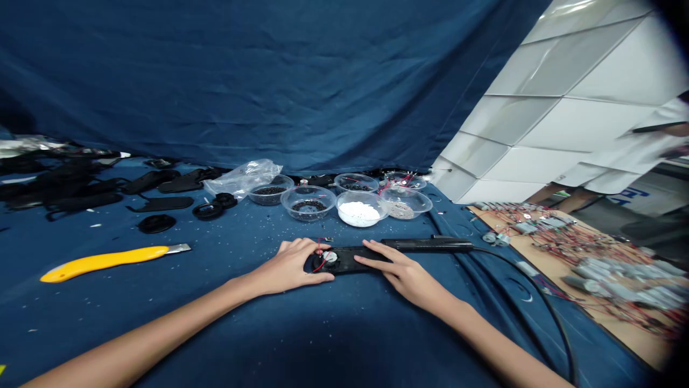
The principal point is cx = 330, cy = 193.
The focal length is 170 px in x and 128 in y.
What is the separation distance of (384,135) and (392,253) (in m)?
0.44

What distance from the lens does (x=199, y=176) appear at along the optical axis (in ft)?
1.71

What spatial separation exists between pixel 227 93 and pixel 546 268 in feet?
3.05

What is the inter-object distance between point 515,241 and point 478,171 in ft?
0.86

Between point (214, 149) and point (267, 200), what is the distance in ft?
0.99

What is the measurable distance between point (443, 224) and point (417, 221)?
0.237ft

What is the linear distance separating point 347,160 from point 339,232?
0.31m

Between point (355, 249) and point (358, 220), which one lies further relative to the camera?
point (358, 220)

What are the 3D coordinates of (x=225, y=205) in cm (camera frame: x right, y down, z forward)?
(-27.8, 4.3, 44.9)

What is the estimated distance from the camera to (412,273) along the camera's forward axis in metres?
0.25

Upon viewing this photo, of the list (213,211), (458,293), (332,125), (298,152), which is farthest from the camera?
(298,152)

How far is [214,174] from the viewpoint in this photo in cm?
54.6

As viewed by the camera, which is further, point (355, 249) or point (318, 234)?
point (318, 234)

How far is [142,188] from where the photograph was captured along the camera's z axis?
47.0cm

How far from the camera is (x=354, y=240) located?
1.281ft

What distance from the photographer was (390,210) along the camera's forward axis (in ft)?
1.59

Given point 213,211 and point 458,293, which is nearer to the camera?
point 458,293

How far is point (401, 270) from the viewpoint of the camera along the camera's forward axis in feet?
0.85

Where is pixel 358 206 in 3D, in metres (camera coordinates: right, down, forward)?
(0.079, 0.049, 0.479)

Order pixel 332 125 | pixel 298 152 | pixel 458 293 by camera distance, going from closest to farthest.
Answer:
pixel 458 293 → pixel 332 125 → pixel 298 152

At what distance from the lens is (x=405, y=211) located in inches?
19.19

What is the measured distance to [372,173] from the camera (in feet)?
2.32

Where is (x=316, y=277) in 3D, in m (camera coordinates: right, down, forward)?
(-0.022, 0.179, 0.273)
